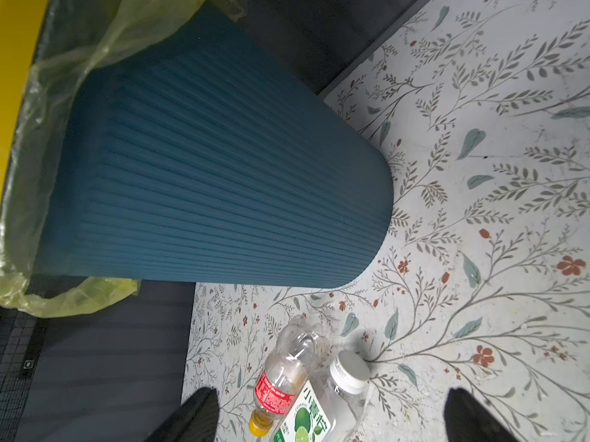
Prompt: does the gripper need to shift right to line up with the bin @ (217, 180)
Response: No

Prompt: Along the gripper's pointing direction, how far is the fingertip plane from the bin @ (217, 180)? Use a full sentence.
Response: The along-axis distance from the fingertips to the bin @ (217, 180) works out to 13.1 cm.

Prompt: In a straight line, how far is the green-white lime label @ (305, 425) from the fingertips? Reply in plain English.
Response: Straight-line range from the fingertips to the green-white lime label @ (305, 425): 25.2 cm.

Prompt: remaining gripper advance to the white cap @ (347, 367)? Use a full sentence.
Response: Only counting the approach direction, the white cap @ (347, 367) is forward of the fingertip plane by 14.2 cm.

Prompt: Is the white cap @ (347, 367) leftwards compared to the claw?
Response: No

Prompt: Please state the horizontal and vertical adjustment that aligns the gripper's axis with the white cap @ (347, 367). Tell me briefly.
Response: Go 1.9 cm right and 14.9 cm down.

